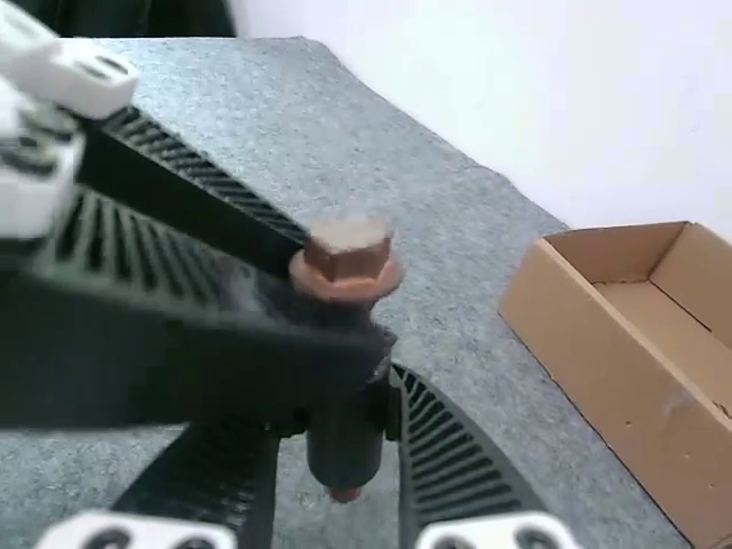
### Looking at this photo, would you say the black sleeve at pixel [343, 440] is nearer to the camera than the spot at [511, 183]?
Yes.

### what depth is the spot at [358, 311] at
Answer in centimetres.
9.9 cm.

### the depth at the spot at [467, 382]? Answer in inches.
12.7 in.

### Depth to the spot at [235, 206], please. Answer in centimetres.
9.8 cm.

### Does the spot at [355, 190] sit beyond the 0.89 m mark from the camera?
No.

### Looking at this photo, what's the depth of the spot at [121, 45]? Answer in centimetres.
57.8 cm.

